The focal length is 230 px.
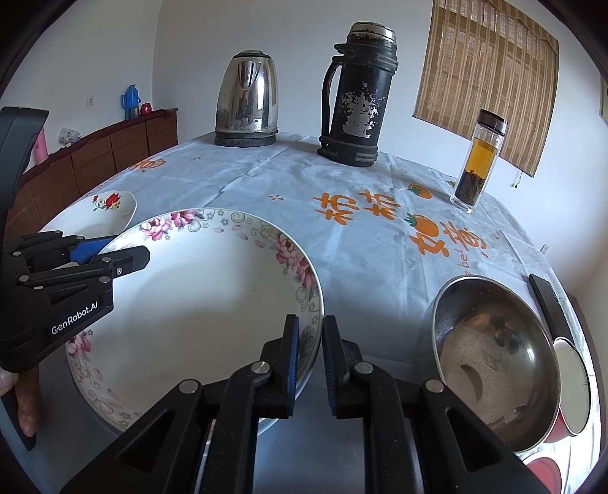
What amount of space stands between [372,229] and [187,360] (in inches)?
9.32

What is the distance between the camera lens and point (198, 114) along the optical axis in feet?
5.693

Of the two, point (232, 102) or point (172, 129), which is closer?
point (232, 102)

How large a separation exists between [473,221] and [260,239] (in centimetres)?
40.5

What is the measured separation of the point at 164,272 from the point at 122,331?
0.204 ft

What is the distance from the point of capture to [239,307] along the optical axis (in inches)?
6.21

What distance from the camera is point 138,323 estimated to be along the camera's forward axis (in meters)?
0.134

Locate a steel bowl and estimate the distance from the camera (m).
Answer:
(494,357), 0.115 m

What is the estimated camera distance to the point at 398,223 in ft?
0.967

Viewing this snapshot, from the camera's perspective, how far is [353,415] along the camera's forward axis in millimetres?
64

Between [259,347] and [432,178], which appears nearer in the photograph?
[259,347]

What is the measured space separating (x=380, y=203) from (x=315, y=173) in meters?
0.129

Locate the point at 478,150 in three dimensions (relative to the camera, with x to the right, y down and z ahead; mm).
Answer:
(337, -217, 325)

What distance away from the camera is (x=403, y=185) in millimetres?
422

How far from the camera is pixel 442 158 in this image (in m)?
1.432

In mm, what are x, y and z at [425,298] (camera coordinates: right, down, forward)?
(113, 35, 199)

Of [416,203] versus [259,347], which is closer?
[259,347]

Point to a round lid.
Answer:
(573, 388)

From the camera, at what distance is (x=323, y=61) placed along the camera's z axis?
4.006ft
